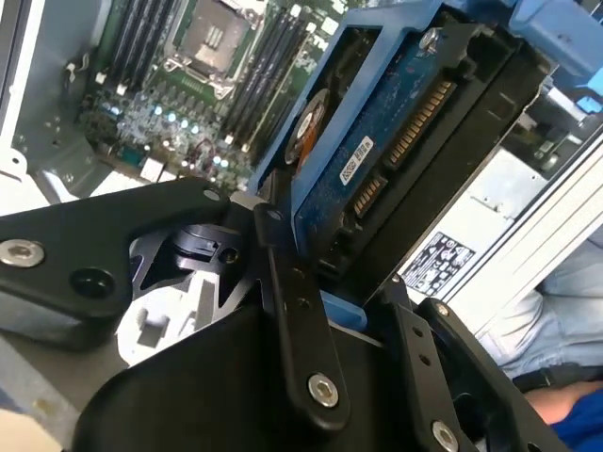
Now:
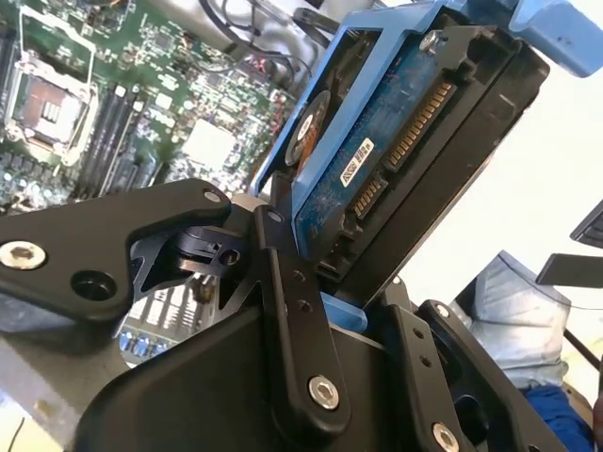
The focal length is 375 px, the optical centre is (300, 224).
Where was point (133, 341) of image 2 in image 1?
hidden
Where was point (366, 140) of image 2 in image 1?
moved
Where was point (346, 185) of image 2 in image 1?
moved
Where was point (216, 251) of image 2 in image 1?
moved
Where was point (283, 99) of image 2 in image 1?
hidden
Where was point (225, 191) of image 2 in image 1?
hidden
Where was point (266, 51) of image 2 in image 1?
out of view
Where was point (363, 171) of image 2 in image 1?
moved
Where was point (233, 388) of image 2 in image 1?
on the gripper
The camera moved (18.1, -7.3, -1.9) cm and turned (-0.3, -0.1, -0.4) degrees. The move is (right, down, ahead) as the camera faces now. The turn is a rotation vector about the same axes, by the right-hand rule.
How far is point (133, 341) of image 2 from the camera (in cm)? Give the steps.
Same point in image 1: hidden, so can't triangulate
Depth by eye ≈ 40.8 cm
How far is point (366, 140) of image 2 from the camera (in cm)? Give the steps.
Same point in image 1: it moved, so can't triangulate
Depth by eye ≈ 11.5 cm
